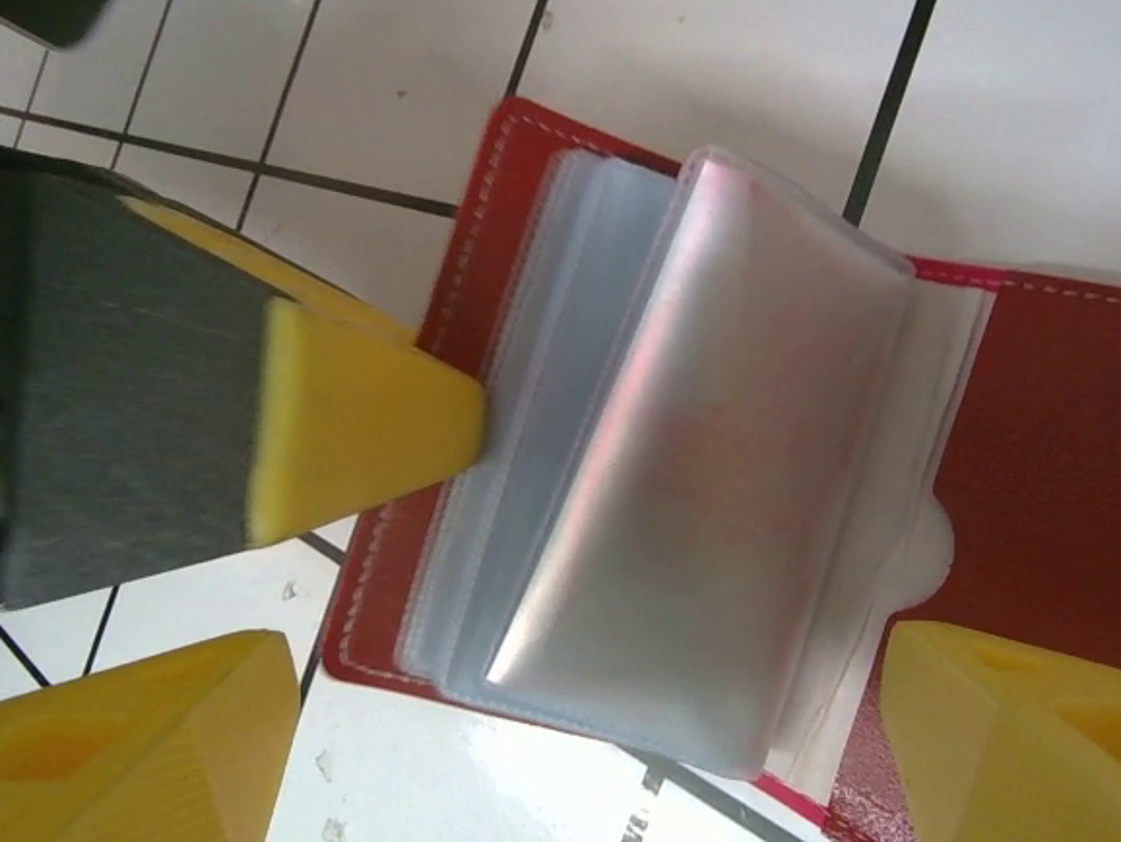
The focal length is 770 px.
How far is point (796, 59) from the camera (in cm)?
16.6
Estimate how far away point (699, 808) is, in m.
0.149
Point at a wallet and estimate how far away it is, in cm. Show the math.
Location: (780, 435)
Endpoints: (719, 774), (887, 249)
Size in the image = √((887 - 719)² + (774 - 249)²) = 551 px
True size ≈ 9.2 cm
Depth = focal length · true size / size in the image = 770 · 9.2 / 551 = 12.9 cm
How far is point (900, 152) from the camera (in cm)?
15.1
